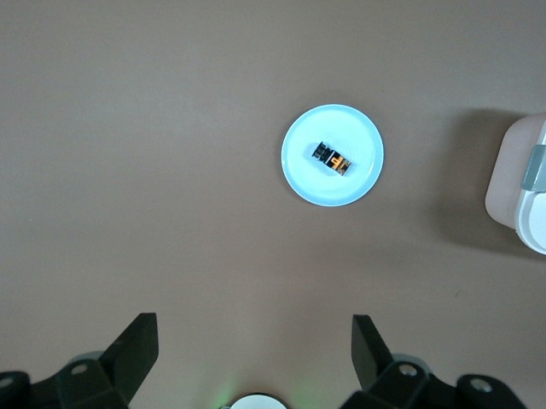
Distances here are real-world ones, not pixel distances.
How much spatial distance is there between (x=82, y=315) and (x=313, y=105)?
658mm

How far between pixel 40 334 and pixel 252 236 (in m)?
0.530

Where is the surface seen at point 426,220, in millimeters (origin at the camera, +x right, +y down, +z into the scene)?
(291, 23, 634)

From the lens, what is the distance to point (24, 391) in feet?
0.319

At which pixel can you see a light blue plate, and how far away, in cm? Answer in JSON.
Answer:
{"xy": [300, 181], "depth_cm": 62.7}

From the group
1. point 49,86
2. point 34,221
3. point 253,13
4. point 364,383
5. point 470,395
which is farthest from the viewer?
point 34,221

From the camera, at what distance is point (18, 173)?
26.24 inches

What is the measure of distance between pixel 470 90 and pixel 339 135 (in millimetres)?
246

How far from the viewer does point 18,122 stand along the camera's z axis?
0.648 m

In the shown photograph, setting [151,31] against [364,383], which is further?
[151,31]

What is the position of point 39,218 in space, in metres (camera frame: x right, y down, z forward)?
(-0.490, 0.022, 0.681)

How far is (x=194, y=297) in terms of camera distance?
0.691m

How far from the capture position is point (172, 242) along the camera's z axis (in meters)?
0.672

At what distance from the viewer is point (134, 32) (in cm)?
60.7

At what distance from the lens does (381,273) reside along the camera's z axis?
2.157 feet

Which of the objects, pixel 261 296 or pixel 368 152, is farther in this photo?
pixel 261 296

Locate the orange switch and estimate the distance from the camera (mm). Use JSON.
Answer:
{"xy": [333, 158], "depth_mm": 585}

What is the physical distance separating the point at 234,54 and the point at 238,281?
0.439 meters

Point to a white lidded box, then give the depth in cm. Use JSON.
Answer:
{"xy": [515, 183], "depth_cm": 51.6}

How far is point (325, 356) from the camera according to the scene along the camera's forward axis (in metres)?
0.696
